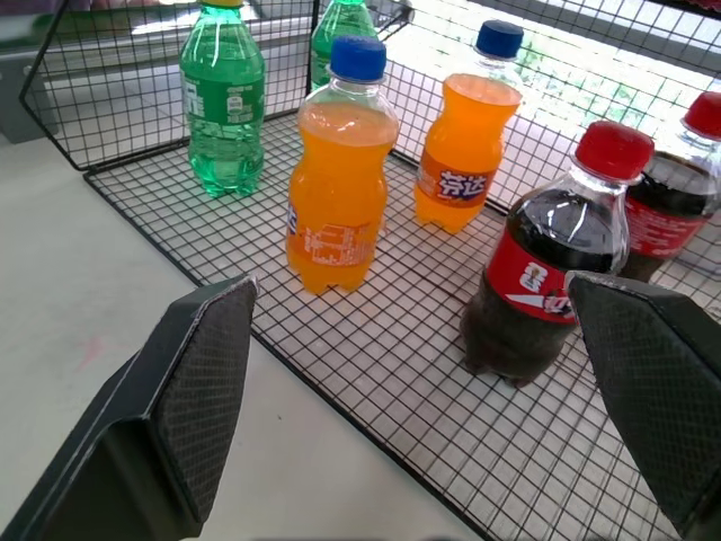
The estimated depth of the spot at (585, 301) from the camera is 9.6 centimeters.
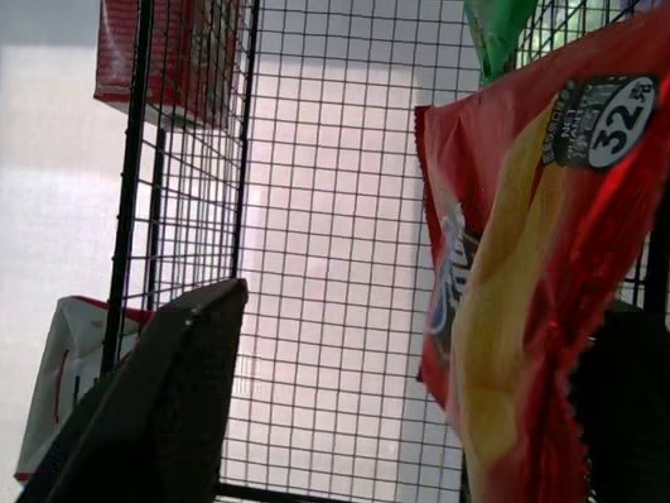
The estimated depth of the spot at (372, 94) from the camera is 61.5 centimeters.
